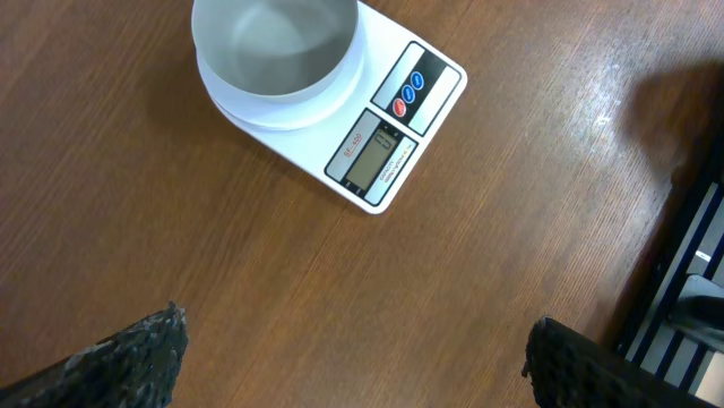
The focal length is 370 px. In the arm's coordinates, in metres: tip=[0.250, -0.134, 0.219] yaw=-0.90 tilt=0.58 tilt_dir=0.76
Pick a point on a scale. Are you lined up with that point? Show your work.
Scale: pixel (353, 134)
Where the gripper would land: (375, 274)
Gap right in the picture: about -0.019 m
Gap up in the picture: about 0.120 m
Picture right, in the arm's axes = (cos(yaw), sin(yaw)) = (cos(-0.90), sin(-0.90)) = (0.622, -0.783)
Picture up, in the arm's axes = (-sin(yaw), cos(yaw)) = (0.783, 0.622)
Move = gap right * picture right + gap up * picture up = -0.019 * (0.622, -0.783) + 0.120 * (0.783, 0.622) = (0.082, 0.090) m
New position = tip + move = (0.250, -0.134) + (0.082, 0.090) = (0.332, -0.044) m
Length of the move = sqrt(0.082^2 + 0.090^2) = 0.122 m
Lined up (within 0.02 m)? 0.122 >= 0.02, so no
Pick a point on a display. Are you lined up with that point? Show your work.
Display: pixel (380, 146)
Where the gripper would land: (375, 274)
Gap right in the picture: about 0.005 m
Gap up in the picture: about 0.109 m
Picture right, in the arm's axes = (cos(yaw), sin(yaw)) = (cos(-0.90), sin(-0.90)) = (0.622, -0.783)
Picture up, in the arm's axes = (-sin(yaw), cos(yaw)) = (0.783, 0.622)
Move = gap right * picture right + gap up * picture up = 0.005 * (0.622, -0.783) + 0.109 * (0.783, 0.622) = (0.088, 0.064) m
New position = tip + move = (0.250, -0.134) + (0.088, 0.064) = (0.338, -0.070) m
Length of the move = sqrt(0.088^2 + 0.064^2) = 0.109 m
Lined up (within 0.02 m)? 0.109 >= 0.02, so no
